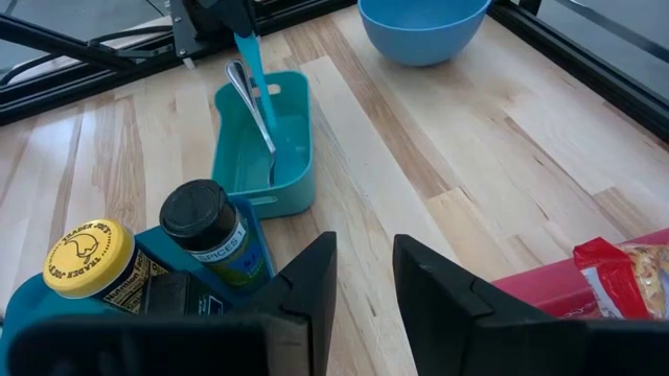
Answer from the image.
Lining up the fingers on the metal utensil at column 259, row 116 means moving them 0.091m to the left and 0.001m up.
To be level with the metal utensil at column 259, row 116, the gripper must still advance 0.270m.
